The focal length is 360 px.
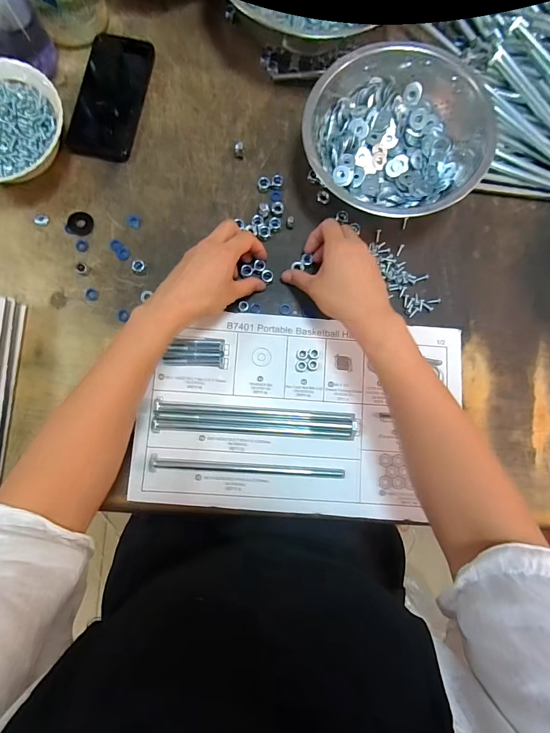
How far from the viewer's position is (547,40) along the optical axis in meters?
0.469

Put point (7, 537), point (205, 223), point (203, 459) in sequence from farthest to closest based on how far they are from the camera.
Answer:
point (205, 223) > point (203, 459) > point (7, 537)

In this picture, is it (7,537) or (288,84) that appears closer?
(7,537)

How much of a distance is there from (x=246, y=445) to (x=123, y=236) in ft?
0.973

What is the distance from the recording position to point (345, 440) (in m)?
0.416

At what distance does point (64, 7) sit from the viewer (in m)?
0.424

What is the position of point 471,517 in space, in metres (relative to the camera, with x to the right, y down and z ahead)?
(0.165, 0.126, 0.298)

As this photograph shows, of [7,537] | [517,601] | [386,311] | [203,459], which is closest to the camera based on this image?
[517,601]

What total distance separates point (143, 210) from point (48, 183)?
125 millimetres

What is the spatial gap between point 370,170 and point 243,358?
0.285 metres

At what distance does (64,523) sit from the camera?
305 millimetres

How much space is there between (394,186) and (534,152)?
0.196m

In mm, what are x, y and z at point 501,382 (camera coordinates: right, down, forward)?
(283, 20, 444)

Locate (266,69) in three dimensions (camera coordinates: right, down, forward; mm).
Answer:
(-12, -395, 473)

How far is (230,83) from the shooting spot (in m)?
0.474

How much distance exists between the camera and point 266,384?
0.422m

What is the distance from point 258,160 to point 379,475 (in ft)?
1.381

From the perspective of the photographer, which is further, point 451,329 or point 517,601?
point 451,329

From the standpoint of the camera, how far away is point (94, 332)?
42.7cm

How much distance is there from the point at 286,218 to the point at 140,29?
33.2 cm

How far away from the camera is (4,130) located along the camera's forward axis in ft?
1.407

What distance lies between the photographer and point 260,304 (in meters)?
0.434
